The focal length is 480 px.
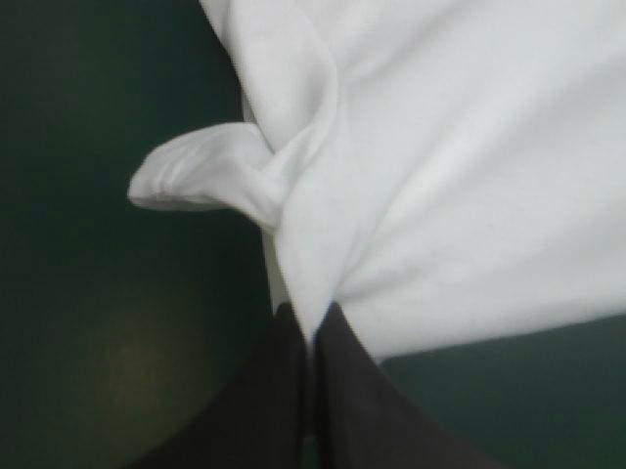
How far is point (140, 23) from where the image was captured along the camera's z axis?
10.50 inches

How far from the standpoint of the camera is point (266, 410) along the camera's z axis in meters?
0.072

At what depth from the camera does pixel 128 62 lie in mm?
264

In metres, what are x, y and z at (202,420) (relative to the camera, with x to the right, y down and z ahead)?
(-0.015, 0.030, 0.070)

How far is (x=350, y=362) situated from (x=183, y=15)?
0.236 metres

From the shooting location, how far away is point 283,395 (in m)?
0.077

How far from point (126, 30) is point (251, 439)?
0.257 meters

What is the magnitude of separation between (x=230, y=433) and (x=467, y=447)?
3.1cm

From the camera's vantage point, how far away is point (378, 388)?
0.261ft

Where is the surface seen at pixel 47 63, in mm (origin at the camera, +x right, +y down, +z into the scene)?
(-143, -80, 267)

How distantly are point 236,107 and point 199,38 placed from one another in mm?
45

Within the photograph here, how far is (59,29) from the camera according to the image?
26.9cm

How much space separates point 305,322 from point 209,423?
0.038 metres

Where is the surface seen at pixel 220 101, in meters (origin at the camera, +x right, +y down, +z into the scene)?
(-0.047, -0.058, 0.258)

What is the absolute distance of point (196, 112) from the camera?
258 mm

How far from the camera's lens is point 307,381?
0.343 feet

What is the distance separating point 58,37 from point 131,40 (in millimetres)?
41

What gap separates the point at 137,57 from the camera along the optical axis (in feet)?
0.867
